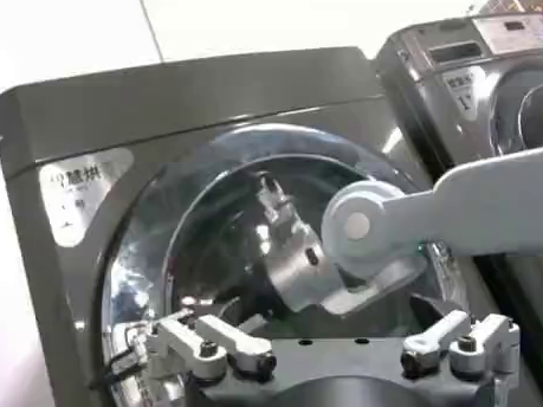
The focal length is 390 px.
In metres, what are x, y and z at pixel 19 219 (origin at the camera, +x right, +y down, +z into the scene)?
(-0.337, 0.022, 0.559)

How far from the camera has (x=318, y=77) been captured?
77.3 centimetres

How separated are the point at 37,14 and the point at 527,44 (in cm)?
165.1

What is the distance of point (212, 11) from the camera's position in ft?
5.769

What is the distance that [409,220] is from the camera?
1.083 feet

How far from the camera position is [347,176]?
25.86 inches

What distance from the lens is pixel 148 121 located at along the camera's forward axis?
0.622 meters

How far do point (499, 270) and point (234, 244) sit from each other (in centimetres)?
48.8

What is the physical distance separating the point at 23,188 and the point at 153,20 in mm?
1327

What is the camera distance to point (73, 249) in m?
0.535

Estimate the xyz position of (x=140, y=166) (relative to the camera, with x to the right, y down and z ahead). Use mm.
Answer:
(-188, -53, 589)

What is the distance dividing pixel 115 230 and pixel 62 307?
0.114 meters

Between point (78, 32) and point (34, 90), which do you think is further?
point (78, 32)

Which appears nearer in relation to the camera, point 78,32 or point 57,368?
point 57,368

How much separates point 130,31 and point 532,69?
1438mm

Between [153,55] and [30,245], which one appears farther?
[153,55]

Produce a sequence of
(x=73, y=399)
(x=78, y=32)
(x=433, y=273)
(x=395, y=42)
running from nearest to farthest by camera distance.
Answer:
(x=73, y=399) → (x=433, y=273) → (x=395, y=42) → (x=78, y=32)

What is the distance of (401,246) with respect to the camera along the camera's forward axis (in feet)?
1.114

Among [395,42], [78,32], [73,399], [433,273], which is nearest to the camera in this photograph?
[73,399]

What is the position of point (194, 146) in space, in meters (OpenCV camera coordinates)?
(-0.117, -0.088, 0.623)

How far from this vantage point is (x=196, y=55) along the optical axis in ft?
5.462

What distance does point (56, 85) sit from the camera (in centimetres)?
61.6

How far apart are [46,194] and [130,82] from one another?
214mm
